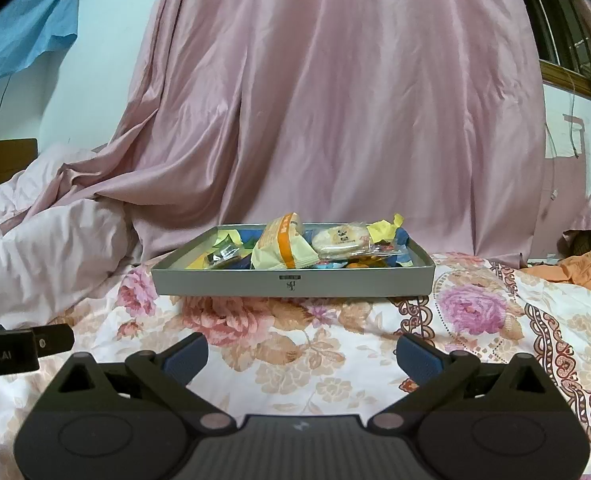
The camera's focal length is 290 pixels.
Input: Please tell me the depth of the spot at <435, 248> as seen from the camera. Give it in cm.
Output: I'd say 67.0 cm.
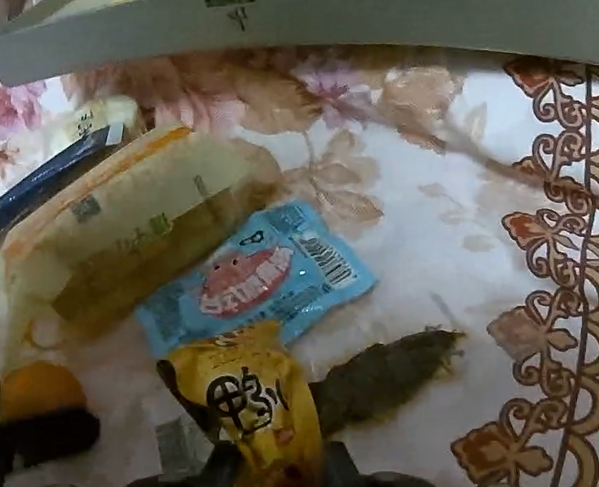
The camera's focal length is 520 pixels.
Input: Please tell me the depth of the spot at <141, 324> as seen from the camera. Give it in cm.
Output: I'd say 21.2 cm.
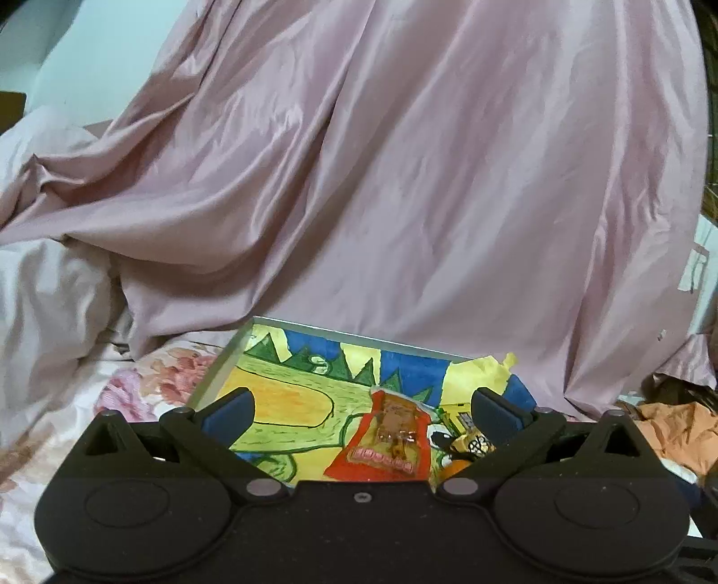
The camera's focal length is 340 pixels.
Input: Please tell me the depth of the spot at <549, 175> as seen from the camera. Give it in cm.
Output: I'd say 44.6 cm.
